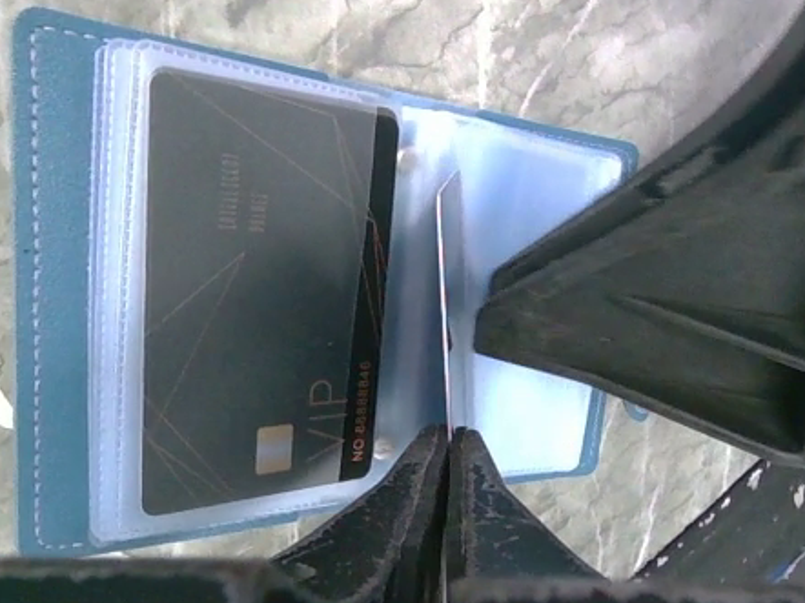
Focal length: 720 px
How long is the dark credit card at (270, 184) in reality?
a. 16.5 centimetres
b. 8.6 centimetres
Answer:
b
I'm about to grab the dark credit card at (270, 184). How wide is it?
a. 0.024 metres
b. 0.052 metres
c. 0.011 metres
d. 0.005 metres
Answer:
b
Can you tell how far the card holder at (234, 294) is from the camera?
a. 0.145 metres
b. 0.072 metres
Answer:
a
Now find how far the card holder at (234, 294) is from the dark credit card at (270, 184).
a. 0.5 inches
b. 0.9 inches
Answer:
b
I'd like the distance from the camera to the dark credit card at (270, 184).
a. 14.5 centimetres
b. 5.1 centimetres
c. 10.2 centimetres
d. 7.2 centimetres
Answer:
a
